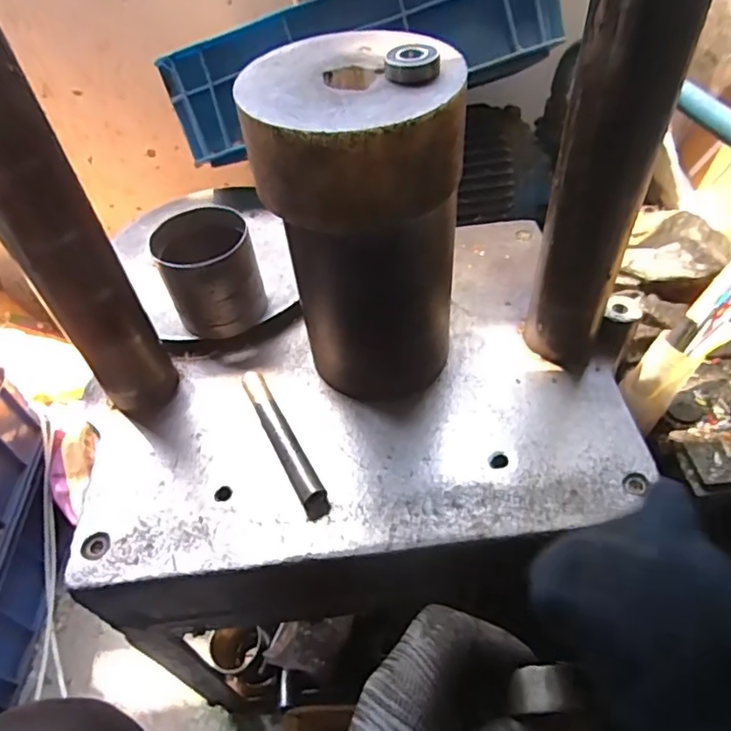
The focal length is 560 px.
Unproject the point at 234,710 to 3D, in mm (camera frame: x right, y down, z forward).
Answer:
(-167, 440, 711)

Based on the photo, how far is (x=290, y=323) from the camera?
56.3 cm

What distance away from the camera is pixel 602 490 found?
0.428m

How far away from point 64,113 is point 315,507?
0.777 metres

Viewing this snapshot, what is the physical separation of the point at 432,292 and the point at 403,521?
17.8cm

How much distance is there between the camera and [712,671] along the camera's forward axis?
0.796ft

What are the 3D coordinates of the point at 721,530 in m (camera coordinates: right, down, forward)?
(0.379, 0.175, 0.593)

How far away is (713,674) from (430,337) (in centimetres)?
29.6

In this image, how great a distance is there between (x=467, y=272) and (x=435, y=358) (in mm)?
145

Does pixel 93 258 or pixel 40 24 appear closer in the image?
pixel 93 258

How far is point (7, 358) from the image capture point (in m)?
0.934

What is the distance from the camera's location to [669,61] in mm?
326

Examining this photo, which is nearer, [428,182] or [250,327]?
[428,182]

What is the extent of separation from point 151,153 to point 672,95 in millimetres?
837

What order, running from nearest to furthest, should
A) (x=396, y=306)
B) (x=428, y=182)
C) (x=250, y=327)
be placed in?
(x=428, y=182) → (x=396, y=306) → (x=250, y=327)

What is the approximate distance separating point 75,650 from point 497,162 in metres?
0.891

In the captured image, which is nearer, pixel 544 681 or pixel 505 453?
pixel 544 681

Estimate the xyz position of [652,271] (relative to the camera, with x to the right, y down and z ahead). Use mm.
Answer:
(327, -107, 635)

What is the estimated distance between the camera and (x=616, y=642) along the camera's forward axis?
262mm

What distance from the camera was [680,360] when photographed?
51.3 centimetres

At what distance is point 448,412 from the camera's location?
0.486 meters

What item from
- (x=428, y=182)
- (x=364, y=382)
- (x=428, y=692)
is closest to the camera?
(x=428, y=692)

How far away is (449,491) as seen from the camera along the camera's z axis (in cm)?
43.6
